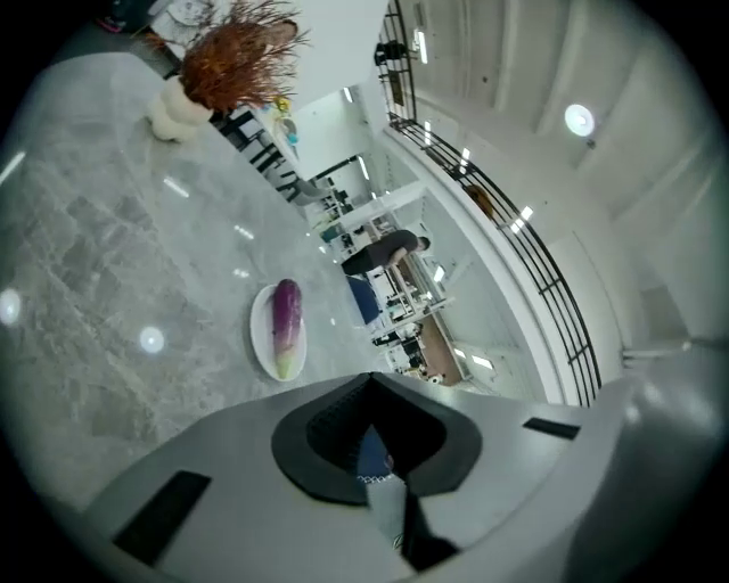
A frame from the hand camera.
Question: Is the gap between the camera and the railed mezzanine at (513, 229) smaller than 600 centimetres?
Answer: Yes

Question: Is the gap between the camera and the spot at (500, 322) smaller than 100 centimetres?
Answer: No

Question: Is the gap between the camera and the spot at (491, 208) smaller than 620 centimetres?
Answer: Yes

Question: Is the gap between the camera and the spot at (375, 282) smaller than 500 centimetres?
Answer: Yes

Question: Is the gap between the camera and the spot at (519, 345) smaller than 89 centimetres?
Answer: No

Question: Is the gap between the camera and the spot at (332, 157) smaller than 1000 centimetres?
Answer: Yes

